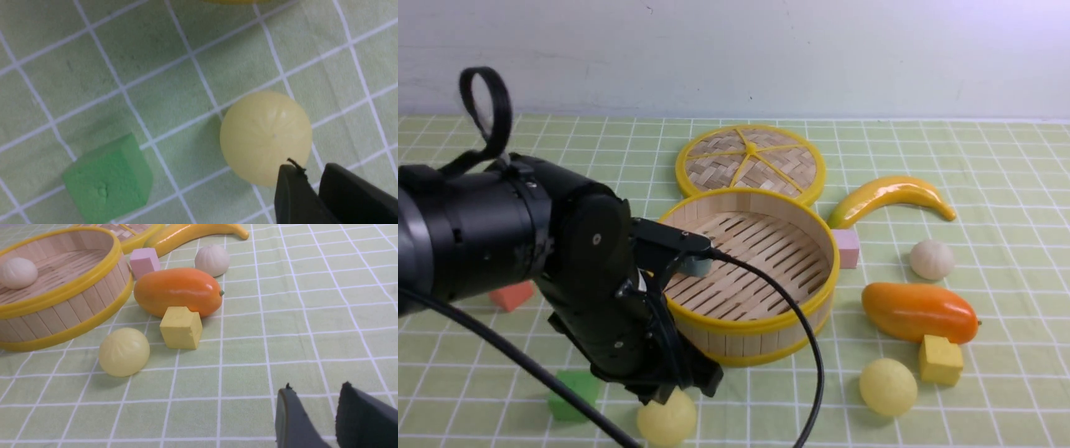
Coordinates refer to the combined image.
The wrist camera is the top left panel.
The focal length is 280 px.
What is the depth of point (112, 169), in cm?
15.0
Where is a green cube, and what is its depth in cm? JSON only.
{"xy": [105, 183], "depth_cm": 15.1}
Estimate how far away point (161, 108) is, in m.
0.180
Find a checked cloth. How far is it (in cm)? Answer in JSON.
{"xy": [140, 40], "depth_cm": 17.3}
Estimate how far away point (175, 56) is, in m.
0.176
